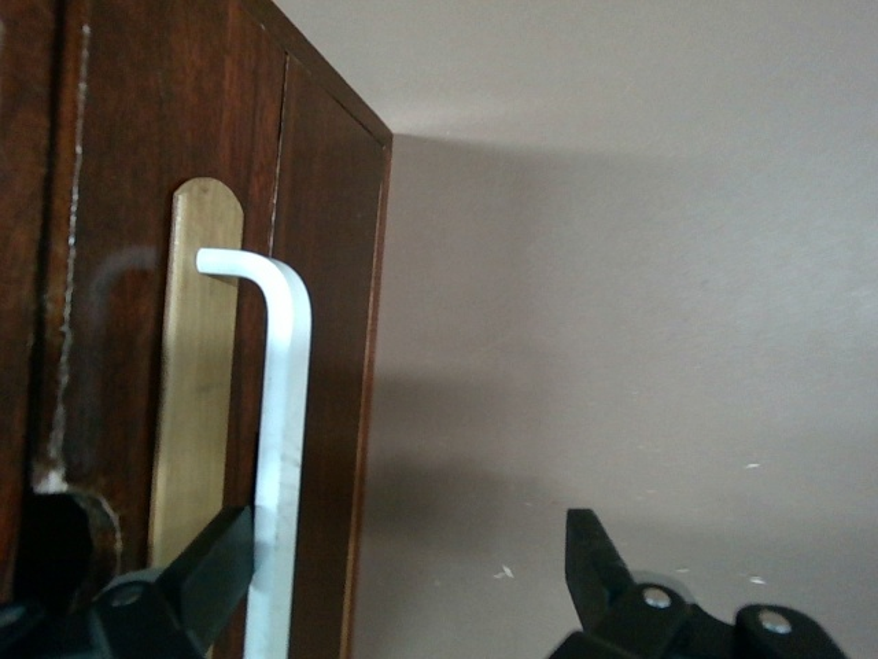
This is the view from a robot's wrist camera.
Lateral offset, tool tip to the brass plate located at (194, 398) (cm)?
Left 5.7 cm.
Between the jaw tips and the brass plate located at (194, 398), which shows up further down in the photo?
The jaw tips.
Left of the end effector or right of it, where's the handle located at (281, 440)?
Left.
